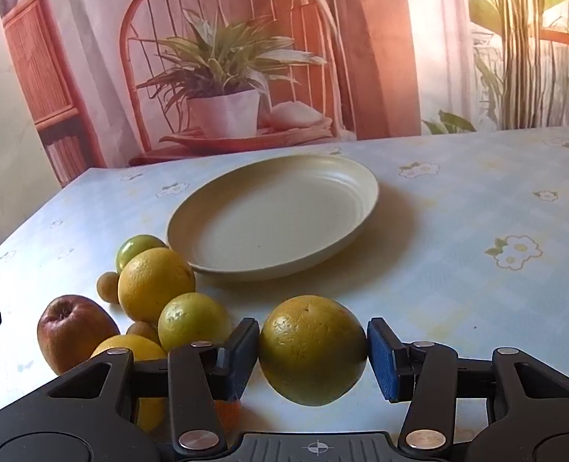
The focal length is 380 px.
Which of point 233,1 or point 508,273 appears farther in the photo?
point 233,1

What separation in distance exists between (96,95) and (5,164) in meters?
0.47

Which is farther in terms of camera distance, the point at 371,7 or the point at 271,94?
the point at 271,94

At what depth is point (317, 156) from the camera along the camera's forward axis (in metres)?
0.41

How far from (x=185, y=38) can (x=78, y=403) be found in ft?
2.11

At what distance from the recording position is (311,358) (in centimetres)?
12.4

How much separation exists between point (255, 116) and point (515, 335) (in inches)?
21.34

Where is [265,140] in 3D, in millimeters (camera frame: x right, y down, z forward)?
(-34, -156, 652)

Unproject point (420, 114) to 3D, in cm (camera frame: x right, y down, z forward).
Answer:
(21.7, -19.0, 57.9)

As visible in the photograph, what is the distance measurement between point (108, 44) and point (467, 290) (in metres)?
0.71

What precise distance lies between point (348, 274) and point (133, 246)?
0.572 feet

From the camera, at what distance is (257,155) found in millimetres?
532

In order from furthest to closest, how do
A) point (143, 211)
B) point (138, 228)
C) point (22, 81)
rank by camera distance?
point (22, 81) > point (143, 211) > point (138, 228)

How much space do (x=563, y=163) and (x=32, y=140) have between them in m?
1.20

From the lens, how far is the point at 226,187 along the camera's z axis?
41.3 centimetres

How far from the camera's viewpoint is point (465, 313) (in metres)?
0.22

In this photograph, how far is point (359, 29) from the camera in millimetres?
517

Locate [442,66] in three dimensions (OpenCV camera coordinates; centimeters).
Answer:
(23.9, -25.5, 52.0)

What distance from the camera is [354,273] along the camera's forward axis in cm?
28.0

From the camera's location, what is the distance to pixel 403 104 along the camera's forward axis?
57.5 cm

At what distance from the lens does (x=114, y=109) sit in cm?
70.0

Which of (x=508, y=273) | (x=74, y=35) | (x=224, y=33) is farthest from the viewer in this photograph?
(x=74, y=35)

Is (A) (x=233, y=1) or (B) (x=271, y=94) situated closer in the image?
(A) (x=233, y=1)
